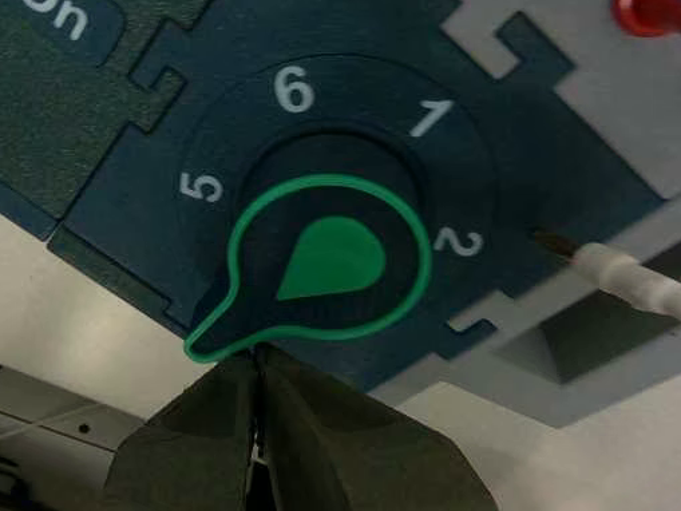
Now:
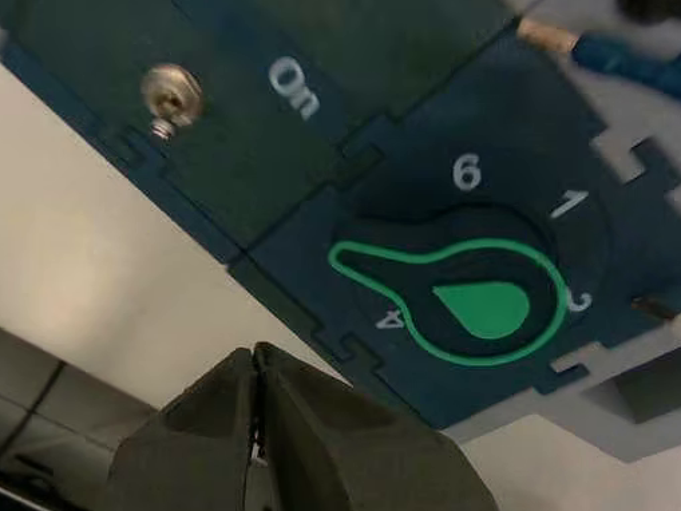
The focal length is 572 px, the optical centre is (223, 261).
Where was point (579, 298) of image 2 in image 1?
[467, 240]
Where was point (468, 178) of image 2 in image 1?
[298, 97]
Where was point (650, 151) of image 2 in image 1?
[522, 32]
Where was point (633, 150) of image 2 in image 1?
[499, 33]
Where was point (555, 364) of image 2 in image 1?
[455, 322]
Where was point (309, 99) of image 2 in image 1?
[74, 15]
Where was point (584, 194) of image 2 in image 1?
[447, 102]
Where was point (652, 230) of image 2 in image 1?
[542, 141]
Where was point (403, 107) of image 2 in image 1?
[192, 10]
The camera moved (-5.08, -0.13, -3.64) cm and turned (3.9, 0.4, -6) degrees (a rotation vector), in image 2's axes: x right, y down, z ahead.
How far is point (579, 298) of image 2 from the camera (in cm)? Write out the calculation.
In image 1: (467, 240)
Lens distortion: small
Without the rotation = (467, 240) rotated by (-3.9, -0.4, 6) degrees = (461, 304)
Shift in x = 461 - 579 = -118 px
Pixels from centre = 461 - 223 = 238 px
Depth = (focal length · move right - pixels from centre · move ahead) / shift = (572 · (-5.08) - 238 · (-3.64)) / (-118) = (-2905.76 - (-866.32)) / (-118) = -2039.44 / (-118) = 17.3 cm
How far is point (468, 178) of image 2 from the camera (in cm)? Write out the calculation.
In image 1: (298, 97)
Lens distortion: small
Without the rotation = (298, 97) rotated by (-3.9, -0.4, 6) degrees = (307, 147)
Shift in x = 307 - 468 = -161 px
Pixels from centre = 307 - 223 = 84 px
Depth = (focal length · move right - pixels from centre · move ahead) / shift = (572 · (-5.08) - 84 · (-3.64)) / (-161) = (-2905.76 - (-305.76)) / (-161) = -2600 / (-161) = 16.1 cm
